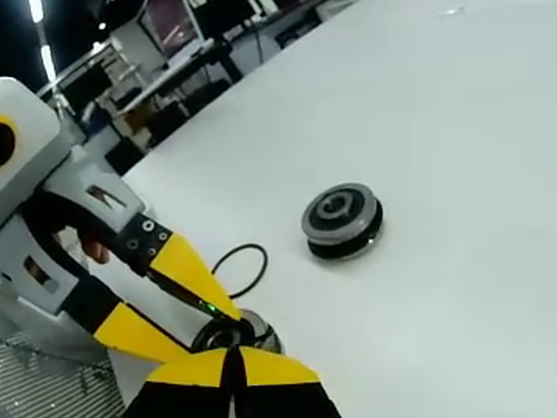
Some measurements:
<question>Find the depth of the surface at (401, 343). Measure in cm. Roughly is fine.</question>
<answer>Close to 12 centimeters.</answer>
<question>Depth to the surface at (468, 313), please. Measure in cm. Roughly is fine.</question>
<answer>It's 11 centimeters away.</answer>
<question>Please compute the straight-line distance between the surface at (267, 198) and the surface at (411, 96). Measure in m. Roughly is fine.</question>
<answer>~0.15 meters</answer>
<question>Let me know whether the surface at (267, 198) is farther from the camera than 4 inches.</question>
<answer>yes</answer>
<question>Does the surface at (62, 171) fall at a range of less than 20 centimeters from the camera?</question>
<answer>yes</answer>
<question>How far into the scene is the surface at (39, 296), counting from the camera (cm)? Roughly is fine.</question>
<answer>The camera is 11 centimeters from the surface at (39, 296).</answer>
